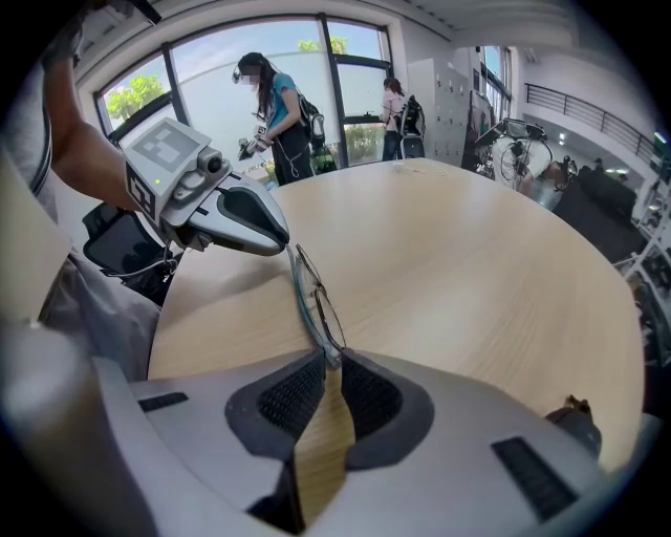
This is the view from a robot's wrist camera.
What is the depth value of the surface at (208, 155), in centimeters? 11.6 cm.
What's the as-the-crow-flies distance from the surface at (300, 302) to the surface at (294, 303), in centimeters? 0.8 cm.
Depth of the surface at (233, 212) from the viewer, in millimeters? 173 mm.
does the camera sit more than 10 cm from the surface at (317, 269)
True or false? True.
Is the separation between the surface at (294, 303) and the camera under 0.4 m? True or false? True.
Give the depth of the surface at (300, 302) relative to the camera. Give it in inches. 6.7 in.
